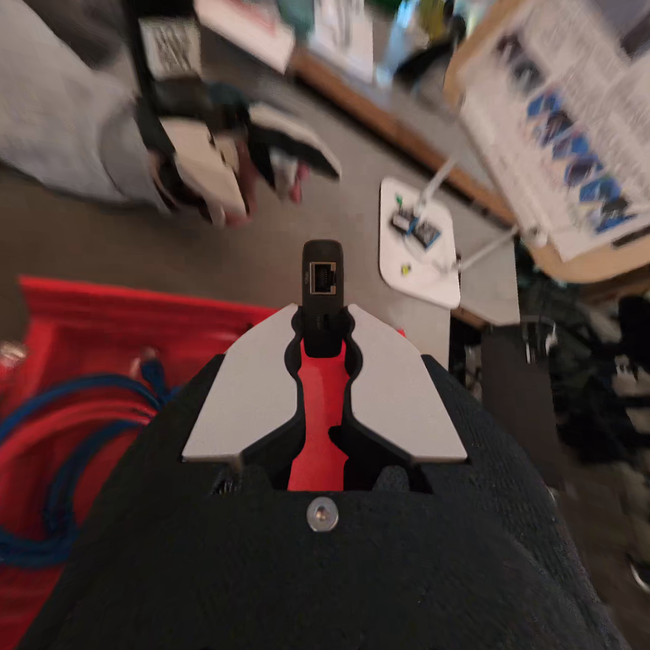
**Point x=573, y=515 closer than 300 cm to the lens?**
Yes.

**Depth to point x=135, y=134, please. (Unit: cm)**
25.8 cm.

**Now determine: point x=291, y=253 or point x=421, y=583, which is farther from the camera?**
The more distant is point x=291, y=253.

